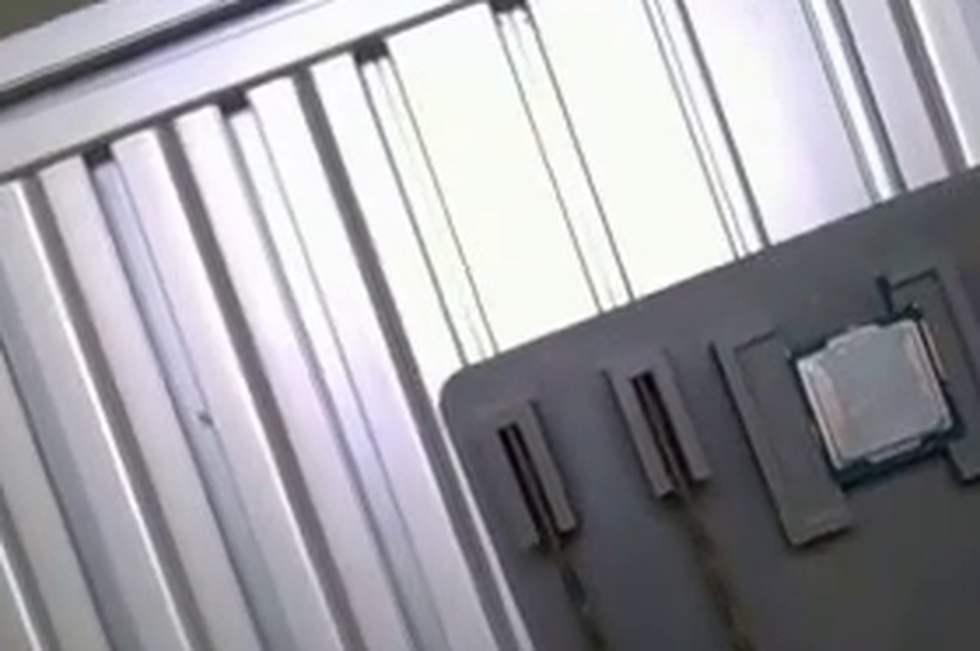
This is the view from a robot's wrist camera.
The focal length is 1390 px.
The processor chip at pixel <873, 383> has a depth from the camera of 13.8 inches.
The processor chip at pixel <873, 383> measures 1.3 inches across.
